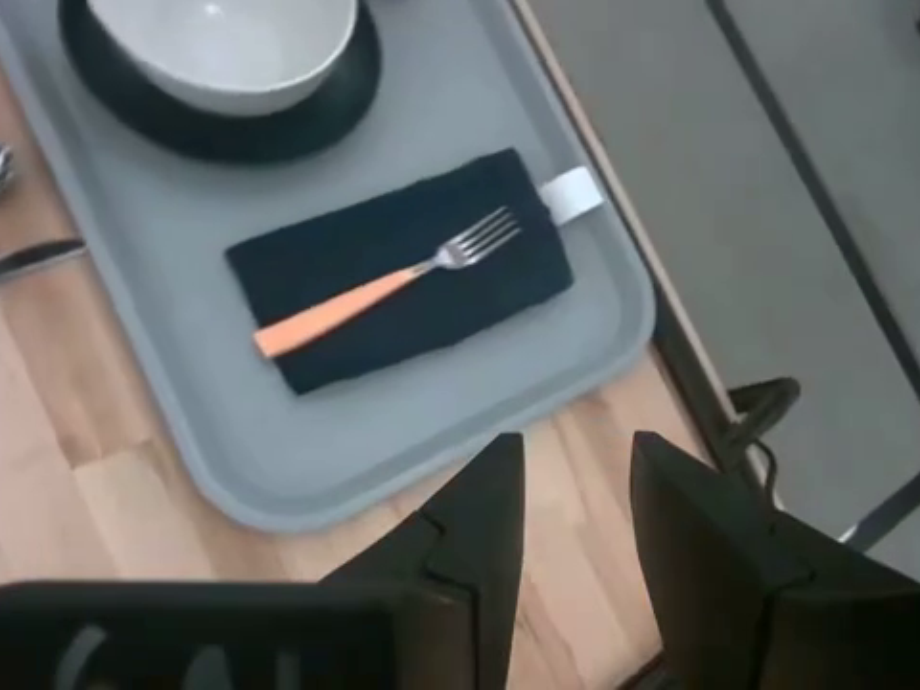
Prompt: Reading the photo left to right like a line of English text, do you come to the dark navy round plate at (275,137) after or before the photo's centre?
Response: before

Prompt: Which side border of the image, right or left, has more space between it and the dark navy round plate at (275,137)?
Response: right

